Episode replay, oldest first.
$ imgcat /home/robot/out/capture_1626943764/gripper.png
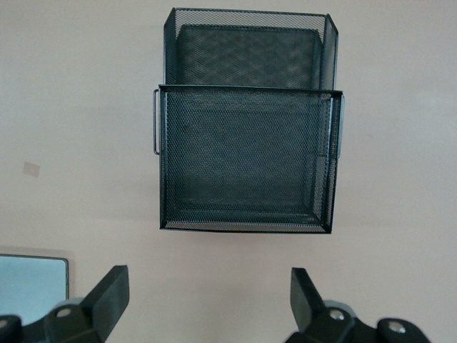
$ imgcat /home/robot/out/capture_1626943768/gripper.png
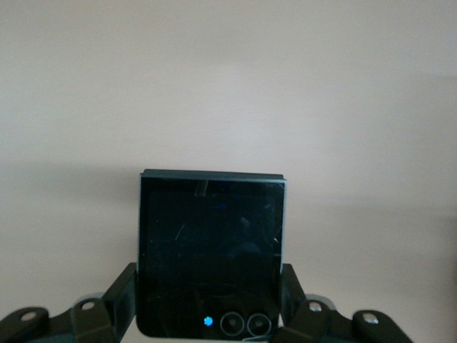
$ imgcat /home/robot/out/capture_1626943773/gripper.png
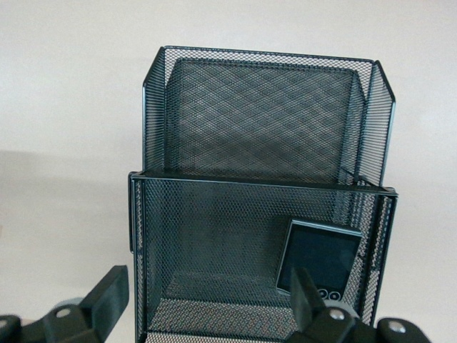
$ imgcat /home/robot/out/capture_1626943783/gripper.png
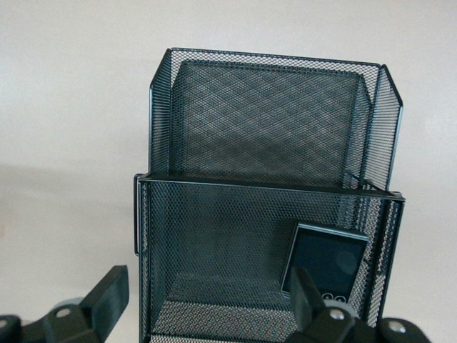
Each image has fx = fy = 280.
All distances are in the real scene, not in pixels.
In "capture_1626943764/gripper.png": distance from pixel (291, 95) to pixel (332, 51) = 0.118 m
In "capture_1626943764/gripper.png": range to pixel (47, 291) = 0.560 m
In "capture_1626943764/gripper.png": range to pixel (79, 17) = 0.495 m
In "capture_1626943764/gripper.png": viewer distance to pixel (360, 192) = 0.546 m
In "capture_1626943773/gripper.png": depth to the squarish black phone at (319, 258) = 0.279 m
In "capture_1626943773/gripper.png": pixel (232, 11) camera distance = 0.368 m
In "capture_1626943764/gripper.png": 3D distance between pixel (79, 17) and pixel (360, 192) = 0.622 m
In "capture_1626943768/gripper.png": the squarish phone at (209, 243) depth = 0.132 m
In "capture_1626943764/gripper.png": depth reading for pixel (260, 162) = 0.529 m
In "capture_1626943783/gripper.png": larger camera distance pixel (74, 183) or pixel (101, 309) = pixel (74, 183)
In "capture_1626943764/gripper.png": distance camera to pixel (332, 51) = 0.401 m
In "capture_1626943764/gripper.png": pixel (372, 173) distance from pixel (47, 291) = 0.697 m
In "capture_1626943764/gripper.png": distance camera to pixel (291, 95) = 0.507 m
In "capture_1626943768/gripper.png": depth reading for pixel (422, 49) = 0.287 m
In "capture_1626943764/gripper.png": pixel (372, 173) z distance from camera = 0.541 m
